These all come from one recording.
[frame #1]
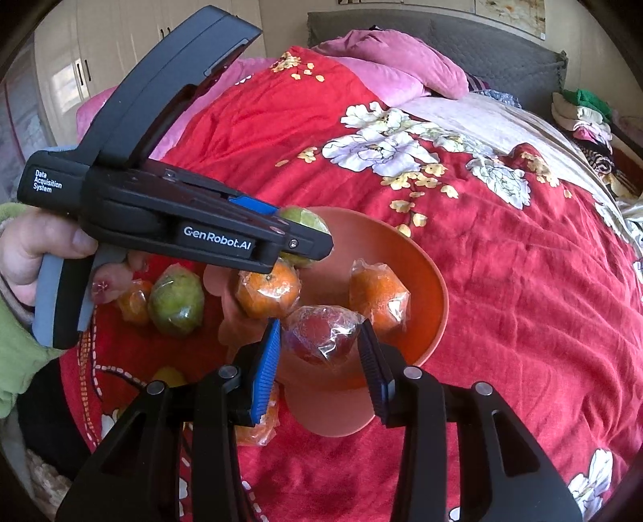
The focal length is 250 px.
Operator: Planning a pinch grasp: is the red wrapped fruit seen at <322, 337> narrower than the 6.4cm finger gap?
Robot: yes
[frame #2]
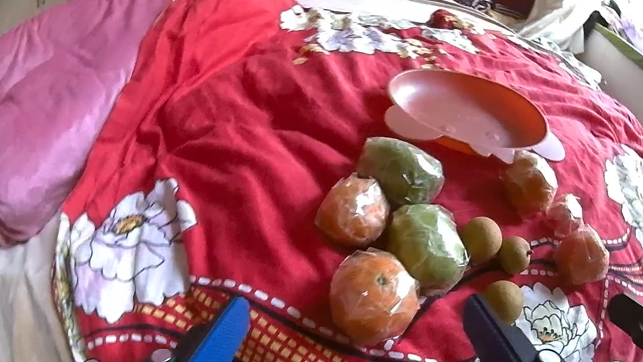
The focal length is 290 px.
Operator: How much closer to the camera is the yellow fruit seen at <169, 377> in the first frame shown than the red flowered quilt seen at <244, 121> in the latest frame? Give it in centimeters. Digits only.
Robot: 9.8
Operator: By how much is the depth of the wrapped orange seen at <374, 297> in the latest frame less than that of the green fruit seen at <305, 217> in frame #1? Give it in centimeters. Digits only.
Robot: 4.8
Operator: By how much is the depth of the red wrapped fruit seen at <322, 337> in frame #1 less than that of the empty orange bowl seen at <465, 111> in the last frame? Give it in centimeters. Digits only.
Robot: 14.8
